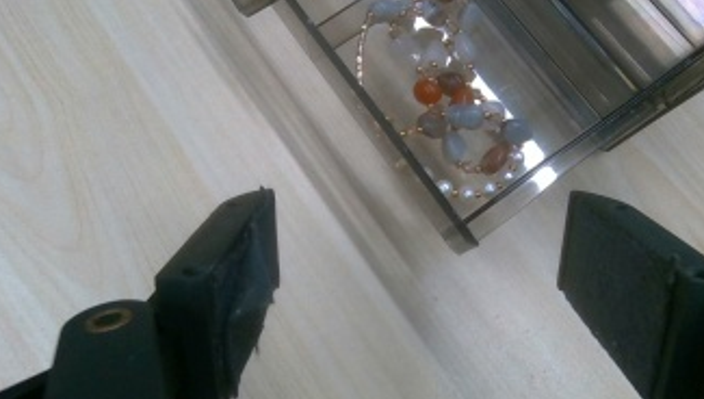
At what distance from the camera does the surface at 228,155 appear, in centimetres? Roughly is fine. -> roughly 18 cm
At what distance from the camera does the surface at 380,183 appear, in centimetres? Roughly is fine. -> roughly 18 cm
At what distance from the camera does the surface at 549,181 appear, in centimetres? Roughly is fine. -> roughly 13 cm
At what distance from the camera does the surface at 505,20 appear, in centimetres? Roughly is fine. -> roughly 20 cm
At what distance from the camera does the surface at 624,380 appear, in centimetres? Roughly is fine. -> roughly 16 cm
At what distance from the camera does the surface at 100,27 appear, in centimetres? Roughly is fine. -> roughly 19 cm
